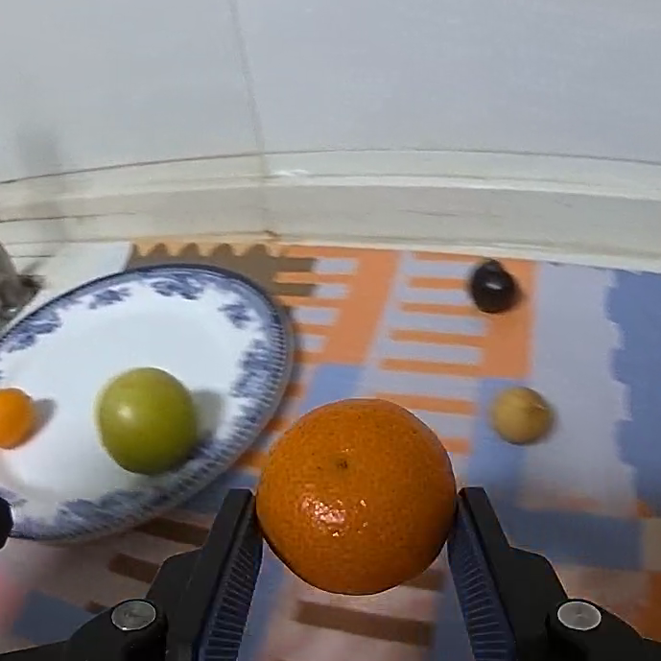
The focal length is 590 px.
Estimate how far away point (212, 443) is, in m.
0.264
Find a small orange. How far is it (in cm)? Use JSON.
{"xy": [358, 487], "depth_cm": 10.5}
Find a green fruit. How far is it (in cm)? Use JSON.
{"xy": [145, 413], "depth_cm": 24.1}
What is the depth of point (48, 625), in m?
0.205
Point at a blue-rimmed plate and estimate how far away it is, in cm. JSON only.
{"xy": [209, 327], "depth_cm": 34.1}
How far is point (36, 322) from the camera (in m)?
0.363
